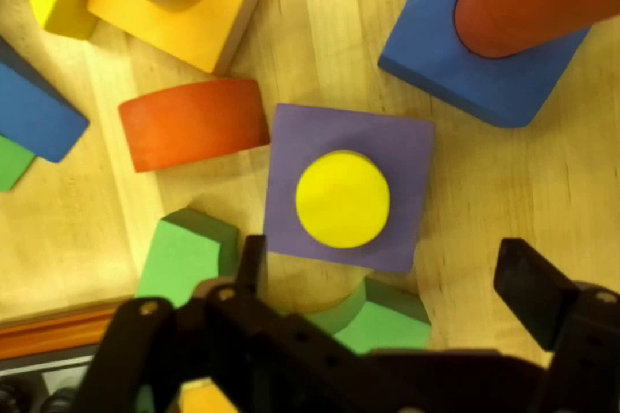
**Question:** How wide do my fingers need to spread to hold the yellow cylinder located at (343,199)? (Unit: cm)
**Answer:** About 3.8 centimeters.

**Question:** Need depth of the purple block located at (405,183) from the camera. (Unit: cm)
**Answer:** About 20.2 centimeters.

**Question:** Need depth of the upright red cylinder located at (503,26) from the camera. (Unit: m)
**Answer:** The upright red cylinder located at (503,26) sits about 0.144 meters away.

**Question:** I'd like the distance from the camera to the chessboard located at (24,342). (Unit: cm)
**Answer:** The camera is 27.2 centimeters from the chessboard located at (24,342).

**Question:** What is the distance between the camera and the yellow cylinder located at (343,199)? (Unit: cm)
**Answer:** I'd estimate 16.8 centimeters.

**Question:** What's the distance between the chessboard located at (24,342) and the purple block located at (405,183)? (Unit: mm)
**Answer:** I'd say 259 millimeters.

